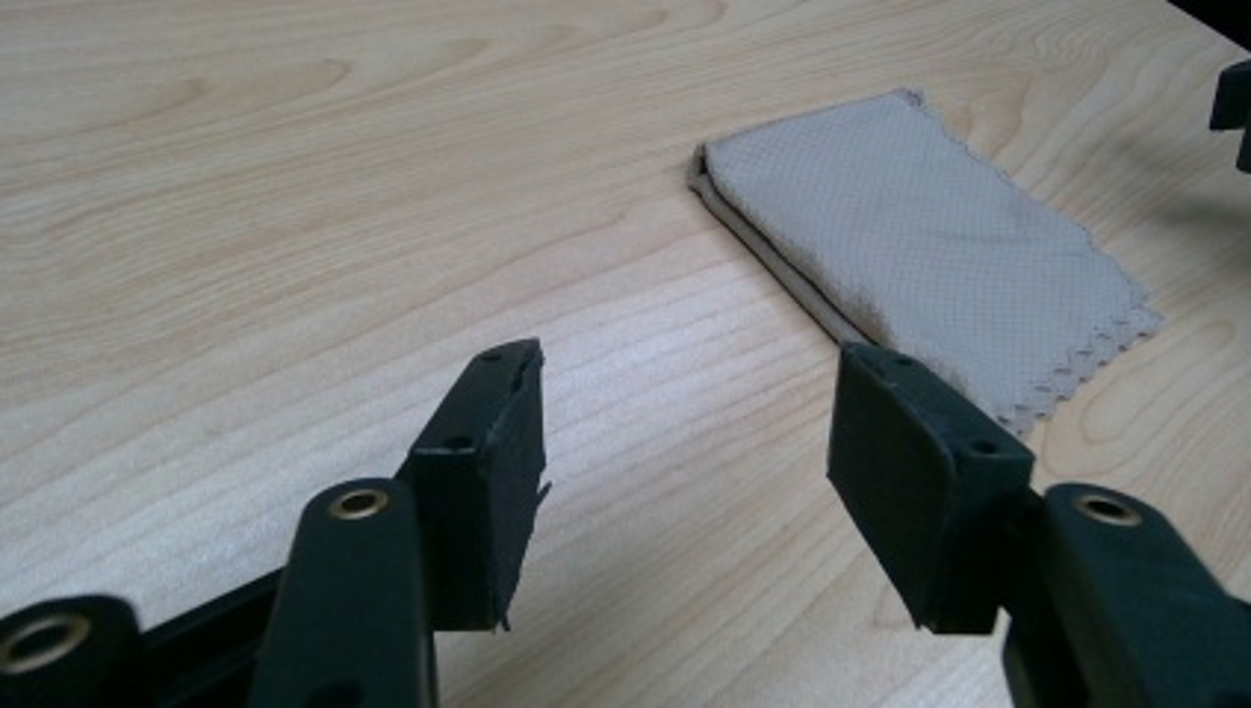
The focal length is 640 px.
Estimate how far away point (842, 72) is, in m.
0.27
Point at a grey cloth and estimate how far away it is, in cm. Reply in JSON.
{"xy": [936, 269], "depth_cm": 21.1}
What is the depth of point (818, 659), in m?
0.13
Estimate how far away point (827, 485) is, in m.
0.16
